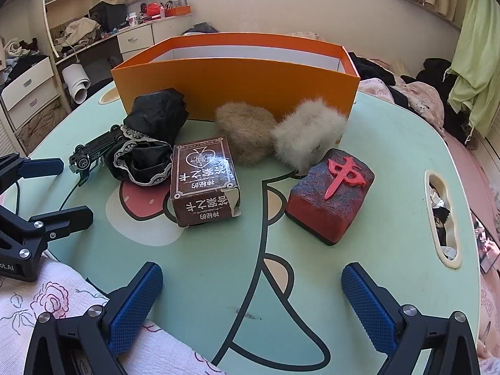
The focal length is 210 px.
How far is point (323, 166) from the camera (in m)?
0.122
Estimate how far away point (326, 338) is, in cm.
9.0
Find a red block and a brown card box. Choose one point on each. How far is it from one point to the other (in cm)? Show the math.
Red block: at (327, 218), depth ~ 10.7 cm
Brown card box: at (204, 187), depth ~ 11.8 cm
Difference across the image ~ 6.9 cm
Depth difference = 11.8 - 10.7 = 1.1 cm
Distance = sqrt(difference across the image**2 + depth difference**2) = sqrt(6.9**2 + 1.1**2) = 7.0 cm
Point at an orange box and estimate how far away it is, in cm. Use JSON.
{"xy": [272, 71], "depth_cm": 13.5}
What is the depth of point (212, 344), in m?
0.090
